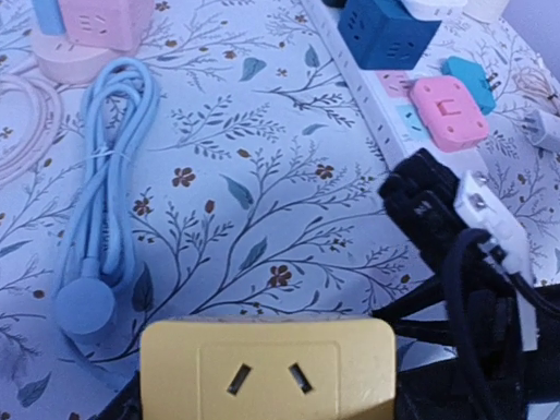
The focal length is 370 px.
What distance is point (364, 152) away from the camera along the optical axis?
0.964 ft

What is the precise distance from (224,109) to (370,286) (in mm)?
174

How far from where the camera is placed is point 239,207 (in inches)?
10.02

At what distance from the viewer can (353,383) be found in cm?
7.7

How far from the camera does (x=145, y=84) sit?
0.860 ft

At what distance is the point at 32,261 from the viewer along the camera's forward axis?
21.0 centimetres

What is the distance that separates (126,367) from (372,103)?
0.862 ft

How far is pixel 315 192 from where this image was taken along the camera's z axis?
270 millimetres

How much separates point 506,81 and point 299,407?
0.464 m

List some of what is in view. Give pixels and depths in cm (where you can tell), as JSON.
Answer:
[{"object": "dark blue cube", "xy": [387, 19], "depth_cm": 24.1}, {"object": "coiled light blue cable", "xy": [104, 188]}, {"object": "pink adapter", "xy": [449, 111], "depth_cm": 26.8}, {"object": "yellow square plug", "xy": [270, 395], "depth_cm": 7.5}, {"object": "white power strip", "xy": [351, 76], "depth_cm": 30.5}]

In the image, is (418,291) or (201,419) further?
(418,291)

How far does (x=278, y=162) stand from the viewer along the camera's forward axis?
0.275 meters

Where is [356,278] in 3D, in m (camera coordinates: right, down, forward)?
(0.053, 0.047, 0.250)

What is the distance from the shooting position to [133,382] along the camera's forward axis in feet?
0.263

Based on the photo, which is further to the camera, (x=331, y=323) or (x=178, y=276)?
(x=178, y=276)

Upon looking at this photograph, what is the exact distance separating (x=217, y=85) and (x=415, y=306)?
0.226 m

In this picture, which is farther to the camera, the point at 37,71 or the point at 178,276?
the point at 37,71

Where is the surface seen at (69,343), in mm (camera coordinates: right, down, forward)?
(-131, 84, 197)
